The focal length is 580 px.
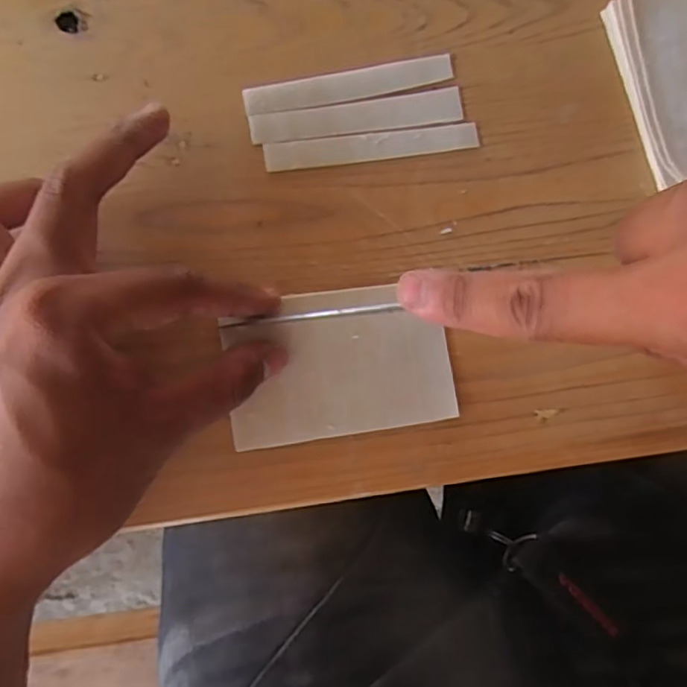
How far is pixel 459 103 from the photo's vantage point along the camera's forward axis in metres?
0.273

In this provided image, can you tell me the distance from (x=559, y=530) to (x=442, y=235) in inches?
8.77

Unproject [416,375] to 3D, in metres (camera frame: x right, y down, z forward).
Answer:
(0.033, 0.014, 0.259)

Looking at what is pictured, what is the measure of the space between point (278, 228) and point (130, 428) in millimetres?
109

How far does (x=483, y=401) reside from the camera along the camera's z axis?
26.4 centimetres

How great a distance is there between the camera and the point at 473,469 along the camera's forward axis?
0.864 feet

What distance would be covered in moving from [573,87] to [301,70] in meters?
0.130

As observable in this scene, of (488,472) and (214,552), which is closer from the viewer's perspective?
(488,472)

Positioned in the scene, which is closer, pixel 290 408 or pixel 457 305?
pixel 457 305

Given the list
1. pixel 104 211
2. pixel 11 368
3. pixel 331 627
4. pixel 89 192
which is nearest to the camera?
pixel 11 368

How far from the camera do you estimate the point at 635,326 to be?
15.1cm

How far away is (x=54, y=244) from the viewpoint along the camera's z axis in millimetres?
206

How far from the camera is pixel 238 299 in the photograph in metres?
0.233

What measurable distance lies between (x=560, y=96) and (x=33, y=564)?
293mm

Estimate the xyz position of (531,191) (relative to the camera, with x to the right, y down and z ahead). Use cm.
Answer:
(8.8, -7.1, 27.1)

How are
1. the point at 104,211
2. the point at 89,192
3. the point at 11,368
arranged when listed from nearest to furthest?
the point at 11,368
the point at 89,192
the point at 104,211

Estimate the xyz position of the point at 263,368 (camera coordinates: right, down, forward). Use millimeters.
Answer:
(-34, 10, 243)

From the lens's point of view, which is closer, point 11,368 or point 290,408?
point 11,368

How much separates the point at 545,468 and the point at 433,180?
0.466 feet

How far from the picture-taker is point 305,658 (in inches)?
12.89

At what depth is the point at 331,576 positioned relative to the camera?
0.349 m

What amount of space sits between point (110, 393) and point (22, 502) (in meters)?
0.042

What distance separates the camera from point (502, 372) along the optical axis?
0.877 feet
